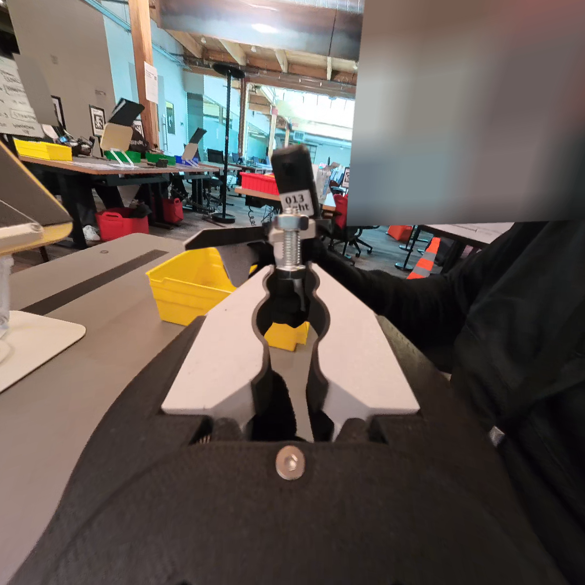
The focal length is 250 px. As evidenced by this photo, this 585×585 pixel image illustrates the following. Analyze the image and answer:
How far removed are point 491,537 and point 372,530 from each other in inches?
0.76

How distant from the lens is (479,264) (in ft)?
1.13

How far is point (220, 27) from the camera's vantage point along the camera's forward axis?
344.7 cm

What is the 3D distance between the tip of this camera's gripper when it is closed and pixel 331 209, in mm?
1755

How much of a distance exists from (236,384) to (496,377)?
311 millimetres

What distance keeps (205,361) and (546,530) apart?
0.887 feet

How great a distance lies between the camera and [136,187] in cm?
292.7

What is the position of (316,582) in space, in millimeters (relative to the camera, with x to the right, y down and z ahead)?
(4, 43, 36)

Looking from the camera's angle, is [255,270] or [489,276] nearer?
[255,270]

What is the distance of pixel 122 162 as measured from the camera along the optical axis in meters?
2.40

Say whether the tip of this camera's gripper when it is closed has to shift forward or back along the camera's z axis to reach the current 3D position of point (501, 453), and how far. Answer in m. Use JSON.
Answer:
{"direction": "forward", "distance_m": 0.068}

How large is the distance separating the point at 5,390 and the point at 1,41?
7972 mm

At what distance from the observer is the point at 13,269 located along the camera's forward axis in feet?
5.89

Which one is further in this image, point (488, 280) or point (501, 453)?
point (488, 280)

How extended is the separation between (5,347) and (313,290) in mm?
496

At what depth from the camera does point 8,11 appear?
4.40 meters

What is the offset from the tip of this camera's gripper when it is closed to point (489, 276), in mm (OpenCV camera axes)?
(264, -6, 177)

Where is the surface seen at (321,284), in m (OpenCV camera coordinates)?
(0.013, -0.004, 0.112)

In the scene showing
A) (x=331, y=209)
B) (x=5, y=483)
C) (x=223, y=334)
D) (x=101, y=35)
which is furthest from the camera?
(x=101, y=35)

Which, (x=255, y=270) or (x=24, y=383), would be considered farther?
(x=24, y=383)

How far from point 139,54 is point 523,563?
17.115ft

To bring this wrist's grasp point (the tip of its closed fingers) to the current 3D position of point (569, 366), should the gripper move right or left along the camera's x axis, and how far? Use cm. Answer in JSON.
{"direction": "right", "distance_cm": 22.6}

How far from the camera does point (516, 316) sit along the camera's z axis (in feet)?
0.89

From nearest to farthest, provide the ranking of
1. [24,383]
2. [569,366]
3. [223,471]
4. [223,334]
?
[223,471], [223,334], [569,366], [24,383]

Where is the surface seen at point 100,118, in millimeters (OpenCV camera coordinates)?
(-2312, -2085, 2949)

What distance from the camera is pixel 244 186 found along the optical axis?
74.17 inches

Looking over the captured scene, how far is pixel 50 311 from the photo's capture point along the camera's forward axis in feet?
1.47
